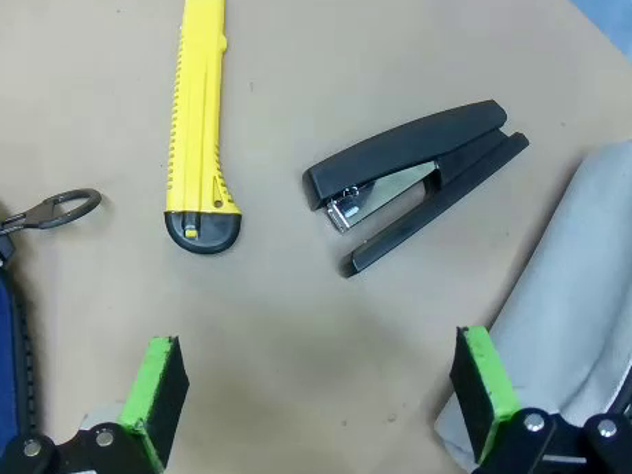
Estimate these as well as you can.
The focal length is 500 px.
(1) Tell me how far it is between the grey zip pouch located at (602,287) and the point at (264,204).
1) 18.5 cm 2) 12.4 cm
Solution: 1) 18.5 cm
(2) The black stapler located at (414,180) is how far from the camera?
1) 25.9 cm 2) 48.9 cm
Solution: 1) 25.9 cm
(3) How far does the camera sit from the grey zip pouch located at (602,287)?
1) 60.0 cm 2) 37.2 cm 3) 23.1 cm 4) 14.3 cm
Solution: 3) 23.1 cm
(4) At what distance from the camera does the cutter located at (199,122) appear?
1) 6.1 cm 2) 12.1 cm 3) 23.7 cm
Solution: 3) 23.7 cm
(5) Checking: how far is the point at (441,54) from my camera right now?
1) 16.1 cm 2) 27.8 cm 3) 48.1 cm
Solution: 2) 27.8 cm
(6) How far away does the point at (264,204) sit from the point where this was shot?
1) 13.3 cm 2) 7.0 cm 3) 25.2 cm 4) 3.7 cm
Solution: 3) 25.2 cm
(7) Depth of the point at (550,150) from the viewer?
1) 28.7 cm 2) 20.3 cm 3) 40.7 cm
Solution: 1) 28.7 cm
